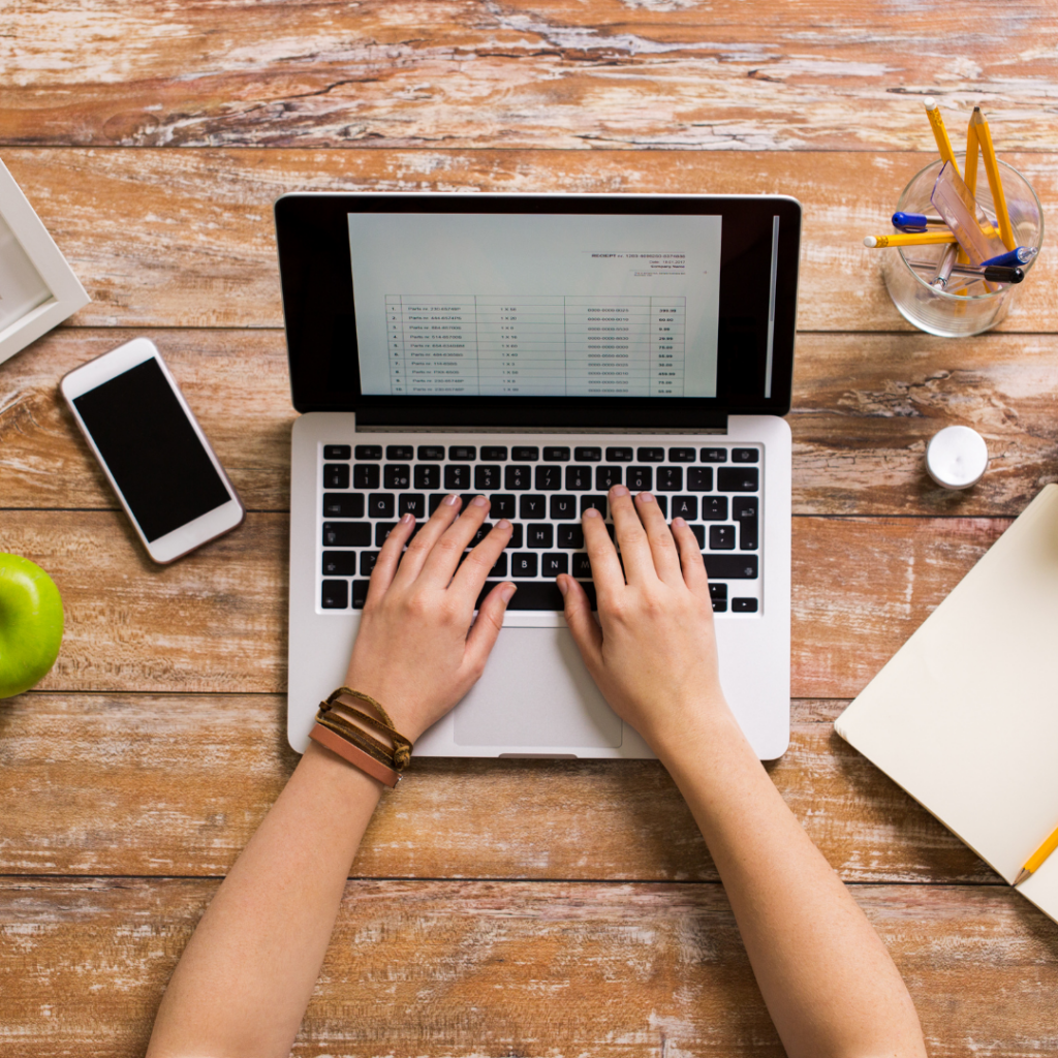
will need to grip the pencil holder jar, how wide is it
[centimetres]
About 9.0 cm.
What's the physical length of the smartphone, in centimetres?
Around 13.5 cm, longest side.
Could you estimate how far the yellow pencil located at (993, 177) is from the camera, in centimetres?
82.6 cm.
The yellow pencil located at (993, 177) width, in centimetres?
It's about 0.6 cm across.
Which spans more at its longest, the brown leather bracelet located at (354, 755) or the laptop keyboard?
In real life, the laptop keyboard.
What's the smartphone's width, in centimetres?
Maybe 6.5 cm.
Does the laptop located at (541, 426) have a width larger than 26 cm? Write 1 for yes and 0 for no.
1
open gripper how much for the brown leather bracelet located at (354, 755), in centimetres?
About 1.1 cm across.
